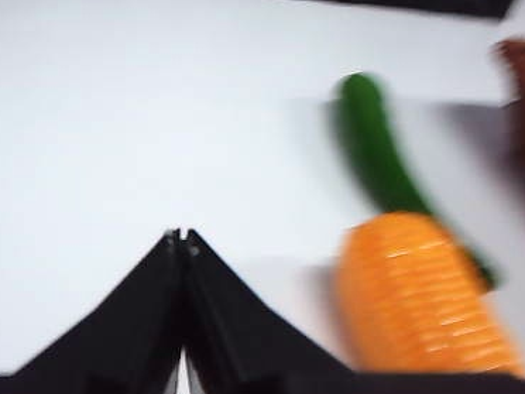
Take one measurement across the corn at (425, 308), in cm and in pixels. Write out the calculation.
Physical size ≈ 5.4 cm
Endpoints: (354, 344), (480, 281)
Size in pixels = √((480 - 354)² + (344 - 281)²) = 141 px
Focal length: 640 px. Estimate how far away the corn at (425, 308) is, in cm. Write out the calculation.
Depth = focal length × physical size / size in pixels = 640 × 5.4 / 141 = 24.5 cm
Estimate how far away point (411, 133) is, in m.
0.42
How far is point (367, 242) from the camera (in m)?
0.26
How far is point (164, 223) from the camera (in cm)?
30.3
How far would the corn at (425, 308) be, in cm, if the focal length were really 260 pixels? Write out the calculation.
Depth = focal length × physical size / size in pixels = 260 × 5.4 / 141 = 10.0 cm
